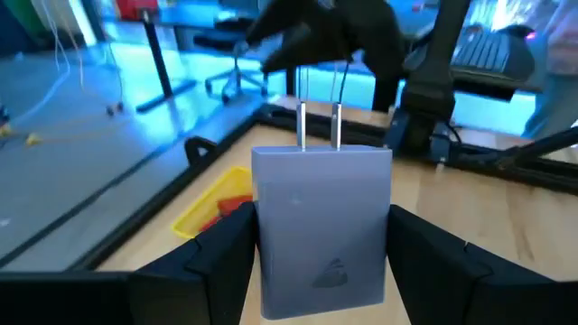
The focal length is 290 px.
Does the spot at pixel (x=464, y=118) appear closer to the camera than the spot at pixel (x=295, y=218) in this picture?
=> no
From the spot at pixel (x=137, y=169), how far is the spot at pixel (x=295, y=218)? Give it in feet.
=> 7.1
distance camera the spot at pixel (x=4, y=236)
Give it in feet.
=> 5.0
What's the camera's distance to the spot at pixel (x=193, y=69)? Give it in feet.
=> 11.6
